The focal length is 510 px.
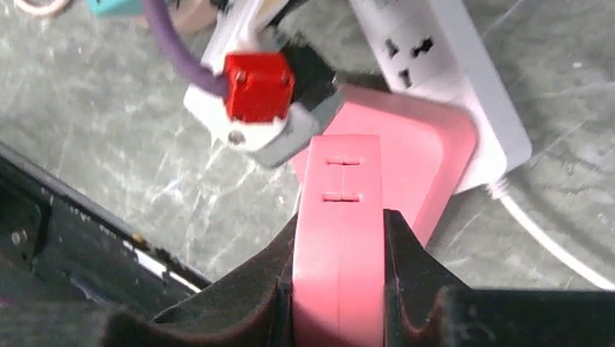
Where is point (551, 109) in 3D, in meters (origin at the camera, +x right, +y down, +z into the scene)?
(0.140, -0.037, 0.278)

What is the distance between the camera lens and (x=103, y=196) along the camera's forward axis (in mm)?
461

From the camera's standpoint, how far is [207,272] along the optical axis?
1.376 feet

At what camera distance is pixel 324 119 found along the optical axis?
0.606 feet

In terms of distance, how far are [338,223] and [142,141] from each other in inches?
14.19

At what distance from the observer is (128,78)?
0.427 m

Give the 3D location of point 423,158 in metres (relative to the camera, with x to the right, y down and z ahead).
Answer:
(0.058, -0.007, 0.251)

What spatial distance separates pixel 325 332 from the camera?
0.301 ft

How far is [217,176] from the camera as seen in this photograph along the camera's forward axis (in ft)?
1.313

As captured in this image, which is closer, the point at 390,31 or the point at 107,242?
the point at 390,31

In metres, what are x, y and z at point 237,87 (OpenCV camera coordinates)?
(-0.022, -0.027, 0.165)

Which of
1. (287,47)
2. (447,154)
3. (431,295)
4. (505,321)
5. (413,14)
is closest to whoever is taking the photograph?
(505,321)

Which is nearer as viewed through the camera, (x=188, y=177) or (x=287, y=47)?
(x=287, y=47)

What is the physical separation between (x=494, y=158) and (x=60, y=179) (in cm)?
38.9

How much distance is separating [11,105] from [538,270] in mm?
471

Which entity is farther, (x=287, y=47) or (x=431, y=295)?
(x=287, y=47)

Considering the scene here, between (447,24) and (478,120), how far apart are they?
2.13 inches

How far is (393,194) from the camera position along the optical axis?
0.271 m

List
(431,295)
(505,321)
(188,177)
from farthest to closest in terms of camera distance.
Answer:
(188,177)
(431,295)
(505,321)

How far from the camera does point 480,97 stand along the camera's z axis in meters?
0.254

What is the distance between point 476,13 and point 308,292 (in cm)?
25.0

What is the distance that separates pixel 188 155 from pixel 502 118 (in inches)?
9.66

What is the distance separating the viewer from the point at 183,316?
77 millimetres
